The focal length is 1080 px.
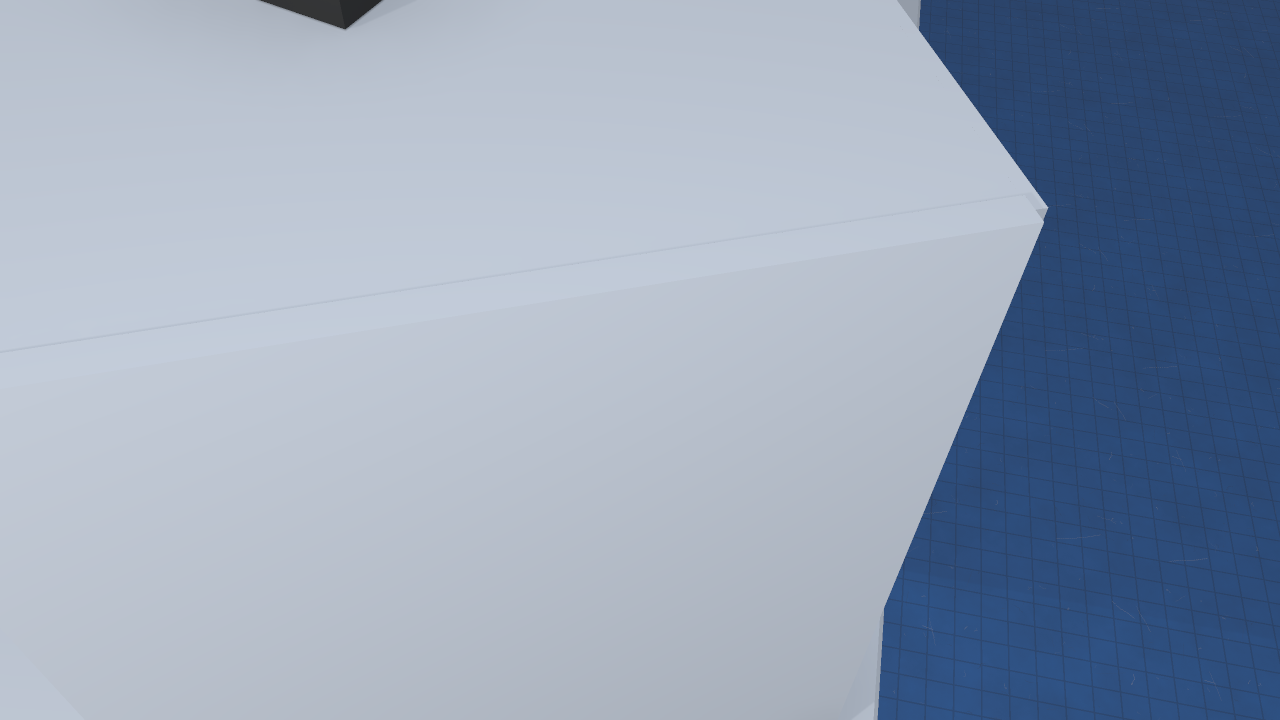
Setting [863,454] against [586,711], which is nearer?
[863,454]

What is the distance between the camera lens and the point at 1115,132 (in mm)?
1799

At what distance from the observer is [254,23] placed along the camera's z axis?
0.893 feet

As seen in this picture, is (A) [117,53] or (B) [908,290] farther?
(A) [117,53]

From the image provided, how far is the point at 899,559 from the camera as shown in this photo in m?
0.337

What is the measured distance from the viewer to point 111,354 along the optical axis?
0.656ft

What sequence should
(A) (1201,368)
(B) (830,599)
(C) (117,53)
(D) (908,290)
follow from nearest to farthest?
(D) (908,290) → (C) (117,53) → (B) (830,599) → (A) (1201,368)

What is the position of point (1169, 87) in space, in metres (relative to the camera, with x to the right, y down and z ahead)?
(0.924, -0.476, 1.886)

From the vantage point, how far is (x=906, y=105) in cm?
25.7

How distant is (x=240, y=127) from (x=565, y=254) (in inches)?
3.35

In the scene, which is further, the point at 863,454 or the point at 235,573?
the point at 863,454

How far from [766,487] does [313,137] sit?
0.466 ft

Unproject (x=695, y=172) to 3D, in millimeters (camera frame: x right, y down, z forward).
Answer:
(12, -41, 239)

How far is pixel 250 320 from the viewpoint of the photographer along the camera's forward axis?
0.206 meters

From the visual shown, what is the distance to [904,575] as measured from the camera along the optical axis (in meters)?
1.247

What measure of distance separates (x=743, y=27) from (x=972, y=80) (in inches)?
68.81

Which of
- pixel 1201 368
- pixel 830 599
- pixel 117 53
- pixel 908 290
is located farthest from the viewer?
pixel 1201 368

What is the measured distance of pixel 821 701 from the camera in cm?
41.4

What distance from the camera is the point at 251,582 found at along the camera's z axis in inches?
10.22

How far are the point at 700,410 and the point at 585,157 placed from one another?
0.064 metres

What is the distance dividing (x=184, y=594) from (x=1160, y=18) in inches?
86.33

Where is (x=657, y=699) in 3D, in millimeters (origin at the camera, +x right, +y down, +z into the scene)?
(6, 117, 374)

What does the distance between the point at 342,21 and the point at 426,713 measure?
20.6 cm
